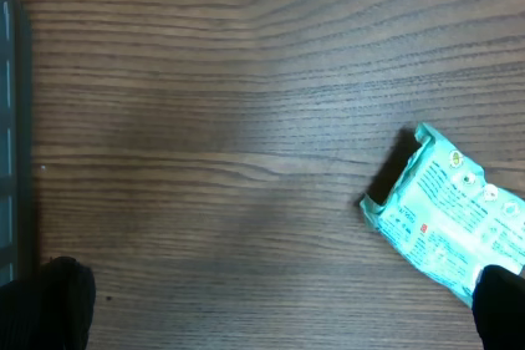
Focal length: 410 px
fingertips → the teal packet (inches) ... 8
